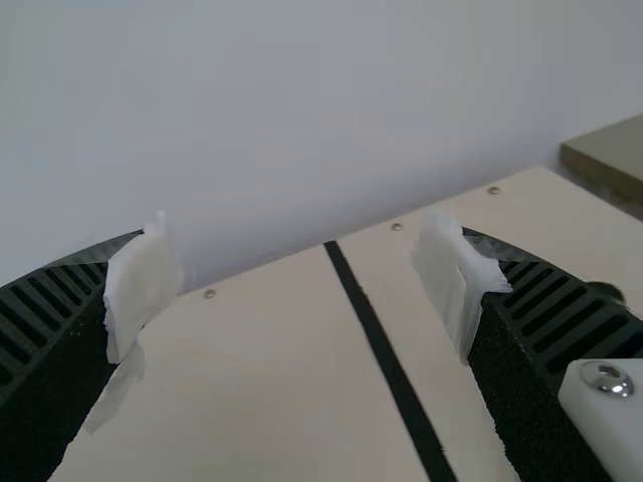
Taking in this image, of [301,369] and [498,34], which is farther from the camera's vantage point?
[498,34]

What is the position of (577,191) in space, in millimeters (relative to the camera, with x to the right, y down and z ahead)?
(316, -61, 485)

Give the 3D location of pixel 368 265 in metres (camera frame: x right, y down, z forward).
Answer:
(0.054, 0.029, 0.465)

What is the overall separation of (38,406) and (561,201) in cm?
53.6

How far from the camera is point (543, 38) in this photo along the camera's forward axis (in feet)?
1.642

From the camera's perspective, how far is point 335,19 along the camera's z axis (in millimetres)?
424

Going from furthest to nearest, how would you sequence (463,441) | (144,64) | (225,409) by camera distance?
(144,64) > (225,409) > (463,441)

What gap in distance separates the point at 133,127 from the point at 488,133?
45.5 cm

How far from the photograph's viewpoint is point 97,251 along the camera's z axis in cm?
9.2

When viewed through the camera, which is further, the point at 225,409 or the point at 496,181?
the point at 496,181

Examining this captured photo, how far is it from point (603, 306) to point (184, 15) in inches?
17.08

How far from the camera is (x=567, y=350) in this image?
2.64 inches

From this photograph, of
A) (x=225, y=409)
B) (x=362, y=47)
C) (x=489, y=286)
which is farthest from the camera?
(x=362, y=47)

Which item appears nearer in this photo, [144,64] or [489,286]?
[489,286]

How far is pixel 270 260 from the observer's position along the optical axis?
55.8cm

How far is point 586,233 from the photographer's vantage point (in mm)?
425

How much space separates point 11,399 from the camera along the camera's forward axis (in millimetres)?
60

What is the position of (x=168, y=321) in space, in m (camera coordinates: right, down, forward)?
(-0.182, 0.096, 0.465)

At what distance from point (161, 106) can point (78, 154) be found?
0.344 ft

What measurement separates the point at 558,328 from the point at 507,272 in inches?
0.68

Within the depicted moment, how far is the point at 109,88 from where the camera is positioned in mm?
401

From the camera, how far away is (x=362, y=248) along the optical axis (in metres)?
0.492

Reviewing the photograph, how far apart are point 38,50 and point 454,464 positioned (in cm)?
50.6
